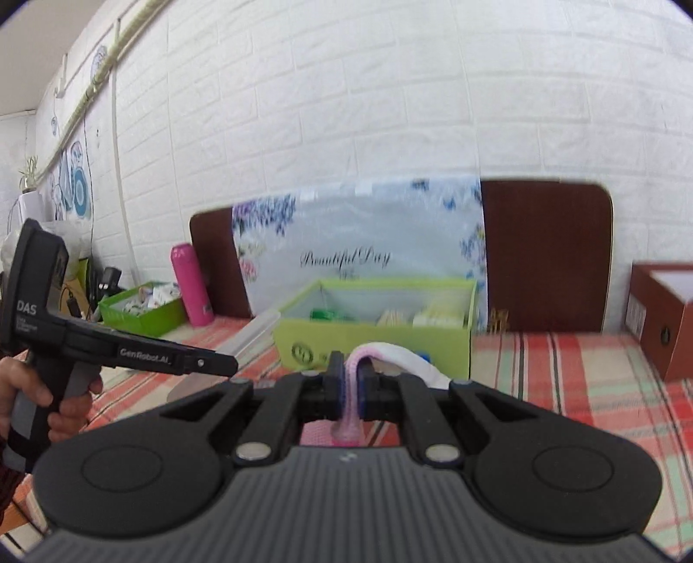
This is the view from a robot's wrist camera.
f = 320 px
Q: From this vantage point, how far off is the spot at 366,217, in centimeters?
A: ~51cm
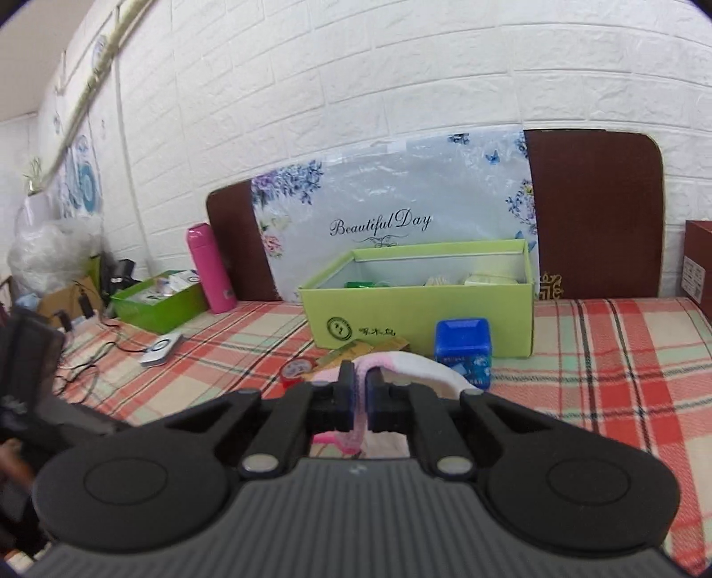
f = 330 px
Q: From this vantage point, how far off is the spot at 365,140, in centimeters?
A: ~48cm
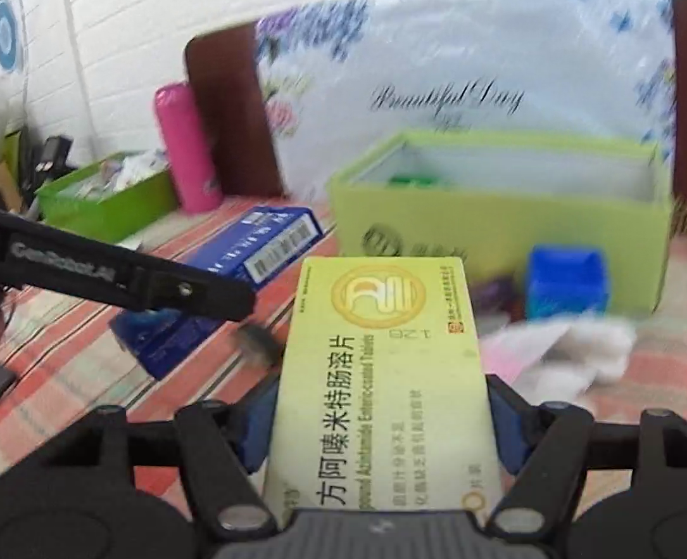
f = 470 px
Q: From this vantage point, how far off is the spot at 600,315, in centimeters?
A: ~26cm
